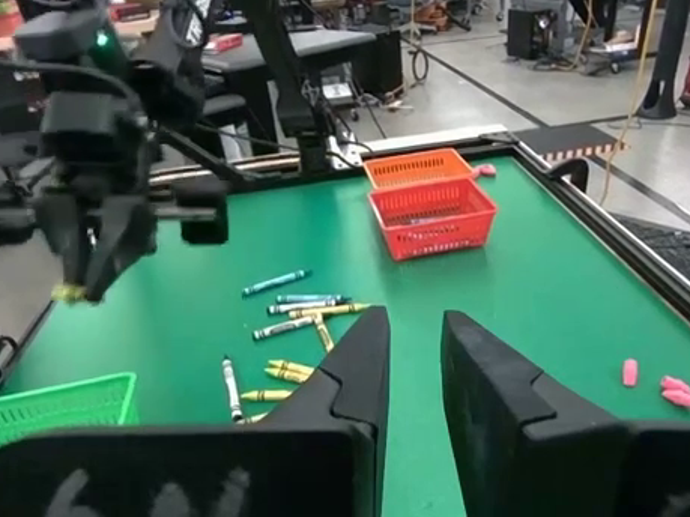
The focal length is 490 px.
How far should the hand move laterally to line up with the yellow crayon @ column 265, row 396, in inches?
=> Left: 4.4 inches.
How much more forward travel do the fingers need to be level with the yellow crayon @ column 265, row 396, in inches?
=> Approx. 11.1 inches.
up or down in the picture so the gripper points at the yellow crayon @ column 265, row 396
=> Down.
